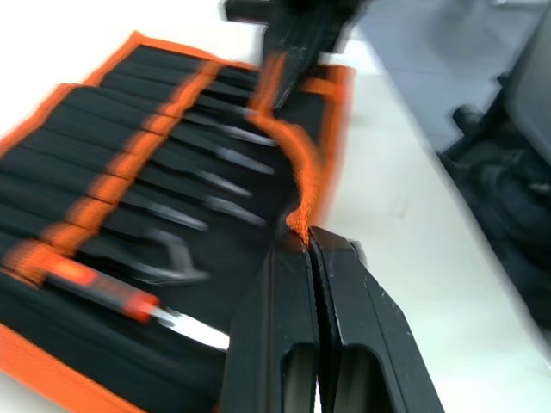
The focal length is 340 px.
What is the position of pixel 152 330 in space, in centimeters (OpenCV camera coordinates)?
(-4.5, 4.6, 12.5)

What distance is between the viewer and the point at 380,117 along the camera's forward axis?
24.0 cm

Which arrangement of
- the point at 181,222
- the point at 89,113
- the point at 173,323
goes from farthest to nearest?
1. the point at 89,113
2. the point at 181,222
3. the point at 173,323

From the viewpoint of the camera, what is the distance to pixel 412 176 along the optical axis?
209 mm

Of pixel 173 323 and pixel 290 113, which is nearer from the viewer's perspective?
pixel 173 323

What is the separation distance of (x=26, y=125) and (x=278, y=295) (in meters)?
0.199

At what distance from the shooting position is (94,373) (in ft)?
0.368

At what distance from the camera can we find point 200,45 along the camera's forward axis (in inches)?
10.40

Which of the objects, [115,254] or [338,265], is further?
[115,254]

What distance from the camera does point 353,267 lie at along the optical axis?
72mm

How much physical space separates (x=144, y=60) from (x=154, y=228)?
14.6cm

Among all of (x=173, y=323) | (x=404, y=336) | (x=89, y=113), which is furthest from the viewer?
(x=89, y=113)

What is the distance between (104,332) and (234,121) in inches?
5.17

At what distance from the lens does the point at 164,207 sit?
0.531ft

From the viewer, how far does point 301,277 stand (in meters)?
0.069

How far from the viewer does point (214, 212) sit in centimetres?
16.4

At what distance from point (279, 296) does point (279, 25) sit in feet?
0.488

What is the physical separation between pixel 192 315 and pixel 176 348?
1.4cm

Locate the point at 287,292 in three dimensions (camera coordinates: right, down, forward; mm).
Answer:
(3, 17, 65)

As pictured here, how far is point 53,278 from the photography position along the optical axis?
5.03 inches

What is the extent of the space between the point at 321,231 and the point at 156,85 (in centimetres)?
18.2

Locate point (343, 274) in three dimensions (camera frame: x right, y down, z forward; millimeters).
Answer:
(14, 14, 70)

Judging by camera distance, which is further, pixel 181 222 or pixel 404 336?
pixel 181 222
